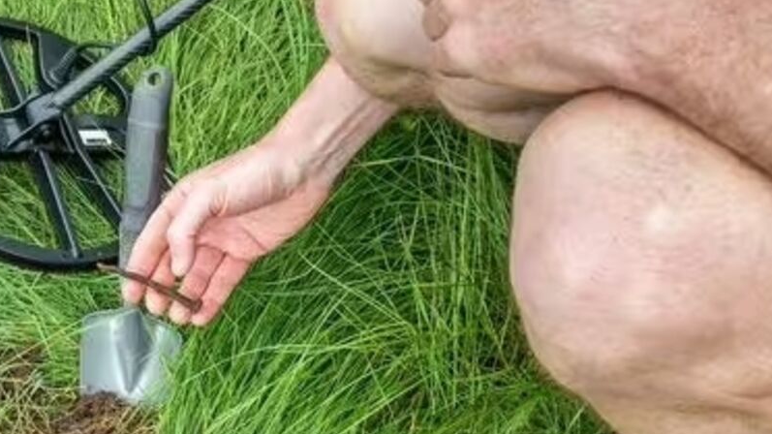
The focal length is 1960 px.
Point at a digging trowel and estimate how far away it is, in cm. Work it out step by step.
Location: (133, 331)
Edges: (121, 397), (152, 70)
Span in the image = sqrt((152 - 121)^2 + (397 - 70)^2) = 328 px
Physical span: about 27.3 cm
Depth = focal length * physical span / span in the image = 1960 * 27.3 / 328 = 163.1 cm
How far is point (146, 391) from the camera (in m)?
1.622
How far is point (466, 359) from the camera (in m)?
1.571
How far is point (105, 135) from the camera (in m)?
1.690
